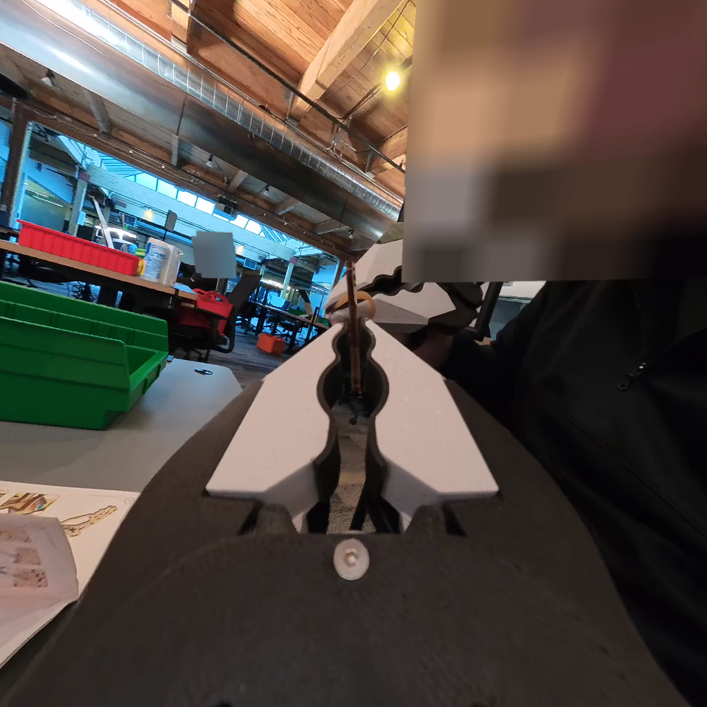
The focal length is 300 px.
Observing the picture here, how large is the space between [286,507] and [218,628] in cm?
2.6

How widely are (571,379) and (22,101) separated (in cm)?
813.4

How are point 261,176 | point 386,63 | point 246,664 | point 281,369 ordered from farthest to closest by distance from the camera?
point 261,176 > point 386,63 > point 281,369 > point 246,664

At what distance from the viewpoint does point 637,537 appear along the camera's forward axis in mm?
197

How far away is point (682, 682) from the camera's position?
0.549 feet

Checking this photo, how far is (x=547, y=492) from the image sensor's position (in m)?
0.06

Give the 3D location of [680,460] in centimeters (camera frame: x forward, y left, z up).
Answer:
(19.6, -21.6, -7.0)

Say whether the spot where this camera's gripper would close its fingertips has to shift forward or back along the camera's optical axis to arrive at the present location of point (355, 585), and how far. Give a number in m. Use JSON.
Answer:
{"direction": "back", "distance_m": 0.105}

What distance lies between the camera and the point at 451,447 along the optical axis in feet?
0.24

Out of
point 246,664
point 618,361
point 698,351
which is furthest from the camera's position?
point 618,361

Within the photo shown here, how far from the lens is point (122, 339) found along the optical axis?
461 mm

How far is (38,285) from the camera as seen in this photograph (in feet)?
12.14

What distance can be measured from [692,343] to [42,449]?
52.3 centimetres

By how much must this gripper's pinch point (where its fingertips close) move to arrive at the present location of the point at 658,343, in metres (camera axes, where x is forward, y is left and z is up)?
(0.080, -0.238, -0.008)

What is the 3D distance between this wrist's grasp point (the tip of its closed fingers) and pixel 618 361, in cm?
24.7

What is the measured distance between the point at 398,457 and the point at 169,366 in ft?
2.10

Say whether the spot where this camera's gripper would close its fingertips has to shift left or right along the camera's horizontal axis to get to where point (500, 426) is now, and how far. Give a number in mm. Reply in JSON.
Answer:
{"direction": "right", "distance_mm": 39}

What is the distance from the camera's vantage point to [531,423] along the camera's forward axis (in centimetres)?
30.0

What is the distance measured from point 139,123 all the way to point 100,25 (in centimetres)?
305.9

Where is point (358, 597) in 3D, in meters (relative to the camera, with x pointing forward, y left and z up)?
(0.045, -0.001, -0.037)

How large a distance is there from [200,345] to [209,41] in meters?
3.34

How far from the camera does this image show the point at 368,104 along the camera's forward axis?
349.7cm

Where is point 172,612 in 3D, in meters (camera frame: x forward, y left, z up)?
(0.043, 0.027, -0.038)

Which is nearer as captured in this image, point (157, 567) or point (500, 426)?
point (157, 567)

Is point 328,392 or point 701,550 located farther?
point 701,550

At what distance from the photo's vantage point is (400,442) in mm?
74

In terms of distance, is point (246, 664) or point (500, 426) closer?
point (246, 664)
